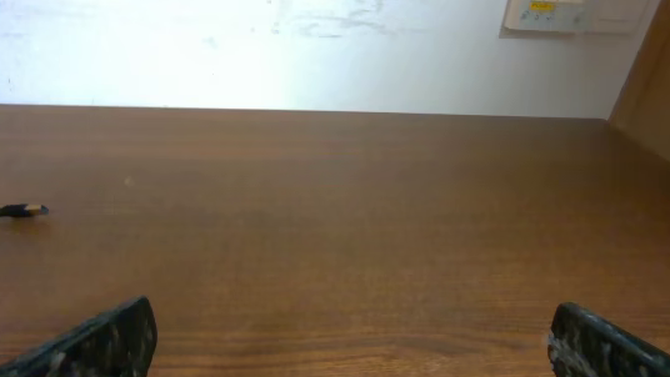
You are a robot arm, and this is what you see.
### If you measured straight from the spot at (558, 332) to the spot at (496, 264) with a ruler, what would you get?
About 29.2 cm, straight-line.

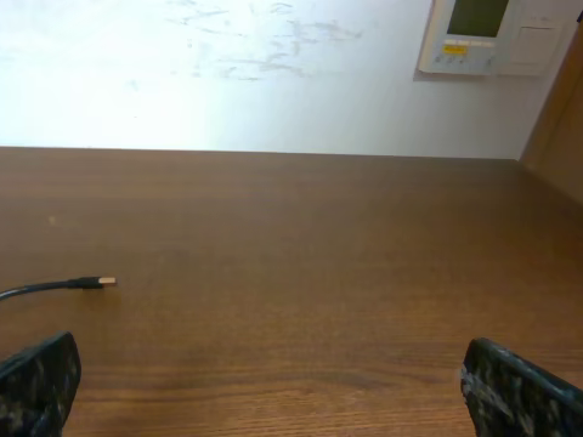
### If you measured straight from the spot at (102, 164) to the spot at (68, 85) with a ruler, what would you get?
About 11.6 cm, straight-line.

